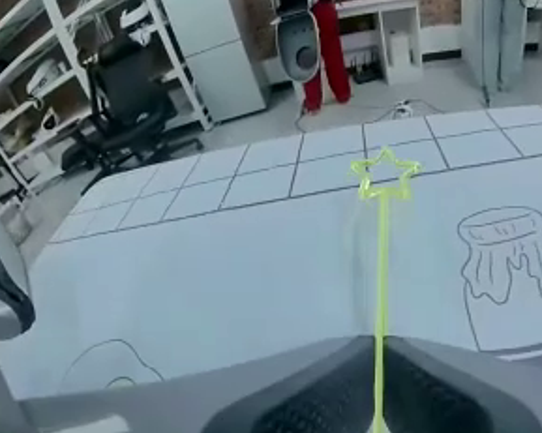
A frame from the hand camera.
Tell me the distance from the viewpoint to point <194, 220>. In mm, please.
Around 279 millimeters.

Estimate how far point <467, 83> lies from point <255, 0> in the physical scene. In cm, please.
Around 215.8 centimeters.

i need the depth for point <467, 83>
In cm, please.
Around 186.6 centimeters.

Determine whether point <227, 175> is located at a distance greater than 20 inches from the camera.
No.

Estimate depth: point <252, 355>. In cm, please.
Around 16.2 centimeters.

